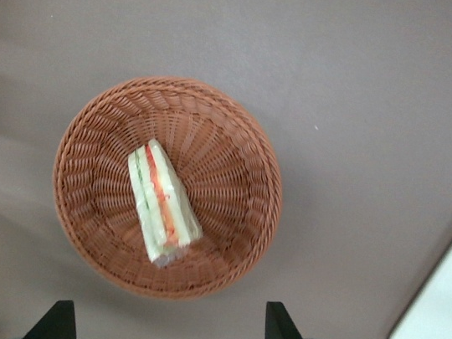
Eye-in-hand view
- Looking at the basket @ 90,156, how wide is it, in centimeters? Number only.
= 29.0
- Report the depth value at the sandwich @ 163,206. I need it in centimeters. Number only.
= 37.0
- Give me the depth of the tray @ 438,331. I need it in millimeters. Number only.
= 491
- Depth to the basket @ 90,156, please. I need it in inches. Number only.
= 17.3
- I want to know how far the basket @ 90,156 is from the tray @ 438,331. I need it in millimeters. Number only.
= 574
